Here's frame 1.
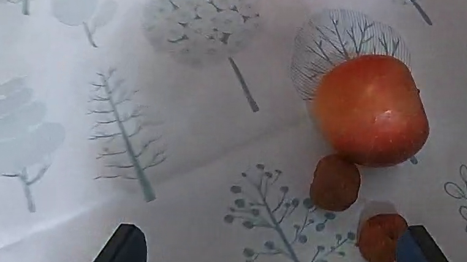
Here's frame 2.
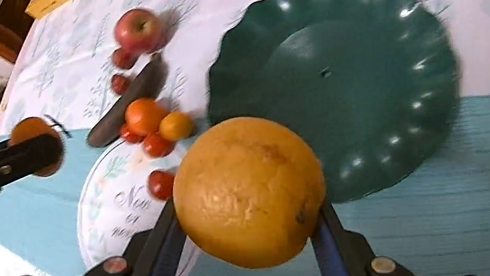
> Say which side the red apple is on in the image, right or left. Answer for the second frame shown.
left
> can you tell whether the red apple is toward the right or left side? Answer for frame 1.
right
